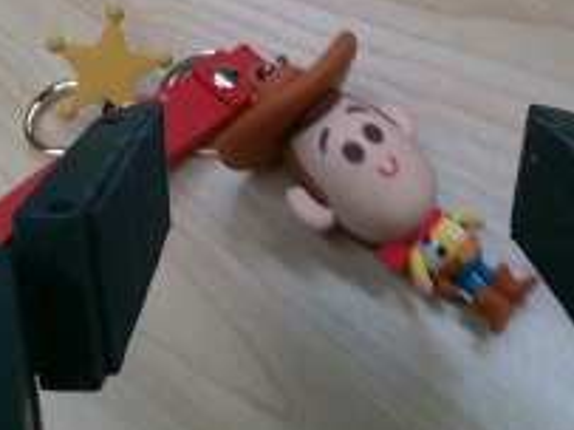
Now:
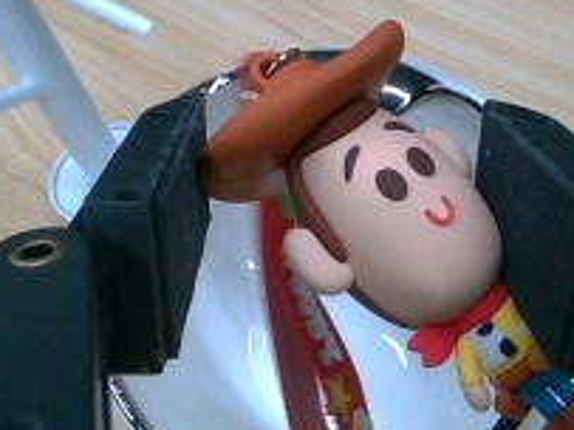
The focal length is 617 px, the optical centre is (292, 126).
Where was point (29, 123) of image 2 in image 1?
out of view
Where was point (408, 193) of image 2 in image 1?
moved
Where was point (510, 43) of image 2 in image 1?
out of view
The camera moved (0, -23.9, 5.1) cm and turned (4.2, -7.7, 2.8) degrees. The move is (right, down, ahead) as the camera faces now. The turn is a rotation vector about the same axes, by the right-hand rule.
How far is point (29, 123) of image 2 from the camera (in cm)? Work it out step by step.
Match in image 1: out of view, so can't triangulate
Depth ≈ 33.3 cm
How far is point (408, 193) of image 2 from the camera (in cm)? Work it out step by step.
Match in image 1: it moved, so can't triangulate
Depth ≈ 8.6 cm
